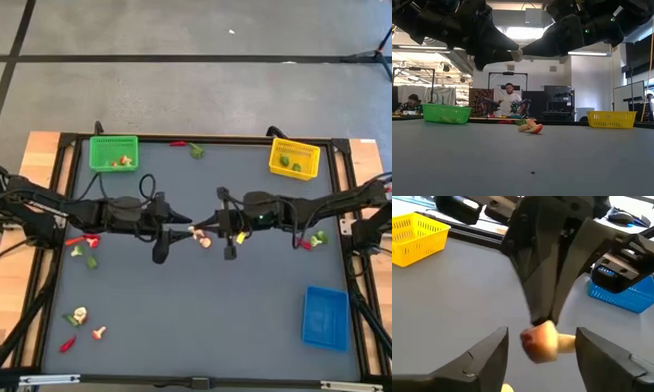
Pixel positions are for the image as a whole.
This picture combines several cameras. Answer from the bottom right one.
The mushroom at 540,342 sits 0.01 m from the gripper's fingertips.
